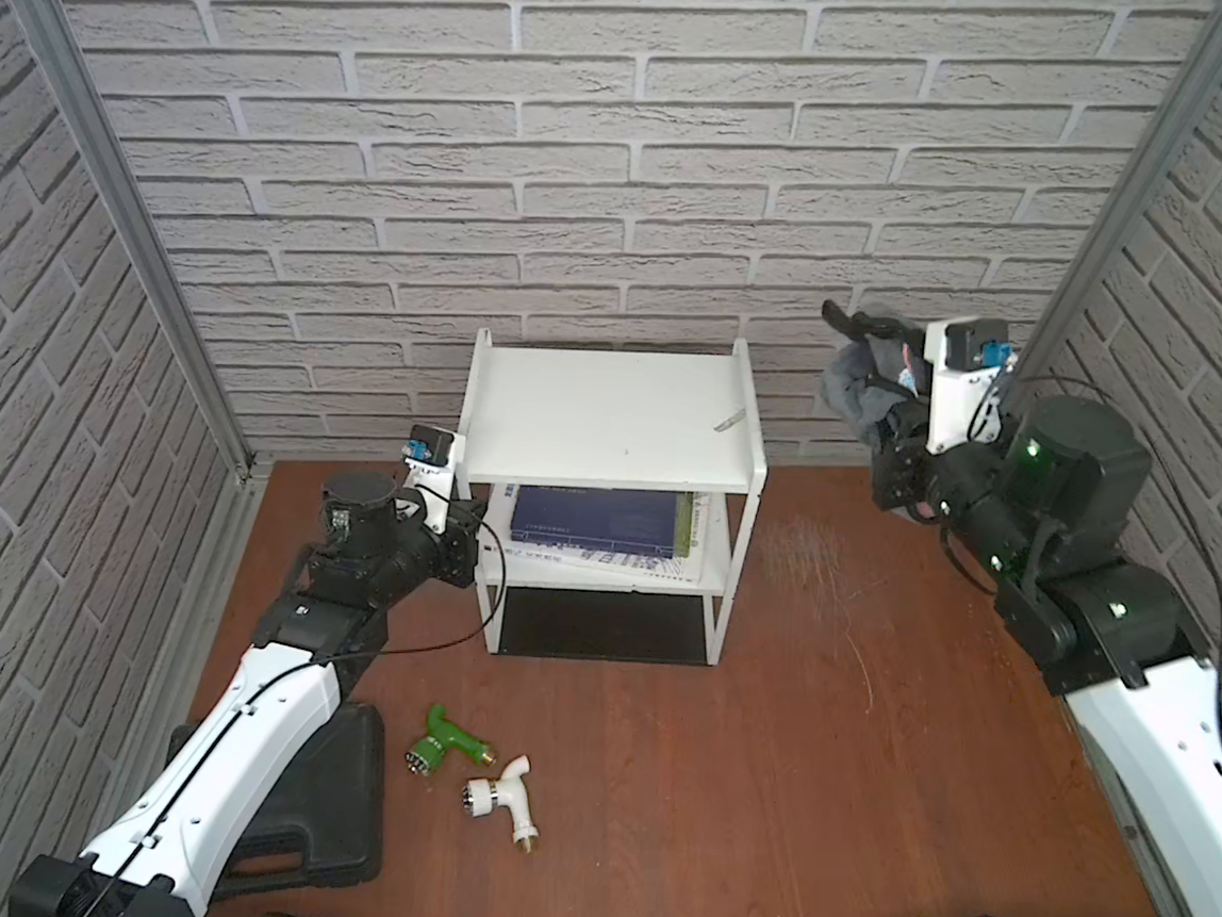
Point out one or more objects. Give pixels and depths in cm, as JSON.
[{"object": "dark blue book", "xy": [630, 521], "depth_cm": 88.6}, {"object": "green toy drill", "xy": [426, 755], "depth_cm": 88.6}, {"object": "white toy drill", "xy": [507, 789], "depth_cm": 87.2}]
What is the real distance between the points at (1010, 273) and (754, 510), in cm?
57.1
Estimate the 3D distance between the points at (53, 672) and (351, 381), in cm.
54.7
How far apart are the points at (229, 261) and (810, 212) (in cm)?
74.1
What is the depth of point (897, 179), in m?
0.92
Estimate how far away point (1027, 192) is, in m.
0.93
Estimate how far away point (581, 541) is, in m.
0.86
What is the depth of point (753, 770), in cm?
91.6
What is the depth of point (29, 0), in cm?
75.3
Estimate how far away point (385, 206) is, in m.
0.94
